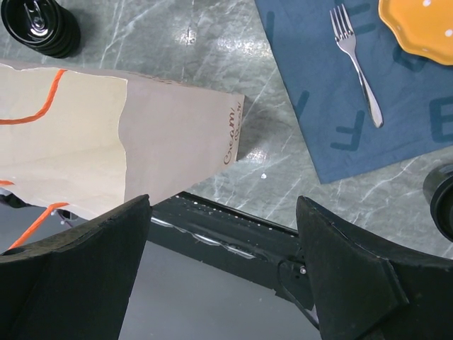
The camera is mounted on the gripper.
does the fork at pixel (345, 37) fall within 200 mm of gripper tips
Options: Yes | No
No
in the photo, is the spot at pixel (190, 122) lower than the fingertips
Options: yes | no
no
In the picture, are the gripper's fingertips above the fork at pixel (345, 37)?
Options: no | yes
no
